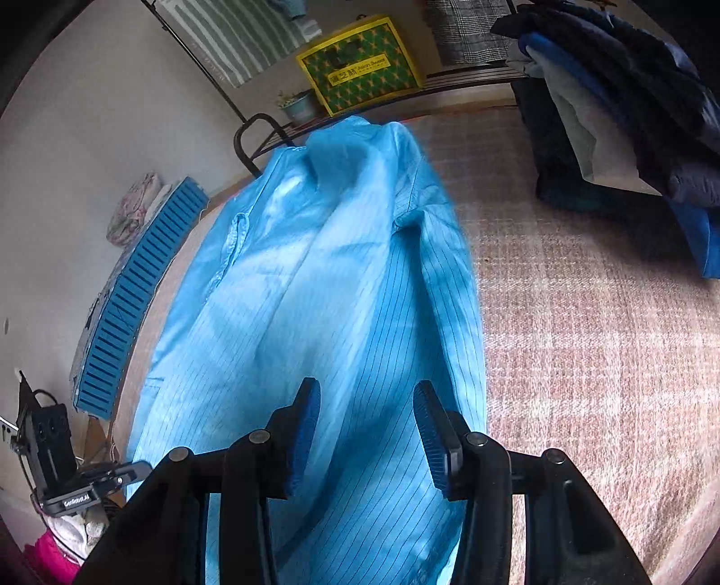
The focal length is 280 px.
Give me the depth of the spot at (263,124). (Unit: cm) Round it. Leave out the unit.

127

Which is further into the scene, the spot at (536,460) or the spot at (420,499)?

spot at (420,499)

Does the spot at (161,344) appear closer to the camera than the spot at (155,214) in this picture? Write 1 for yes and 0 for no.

1

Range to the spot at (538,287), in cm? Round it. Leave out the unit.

16

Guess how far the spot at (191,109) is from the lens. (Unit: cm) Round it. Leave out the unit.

113

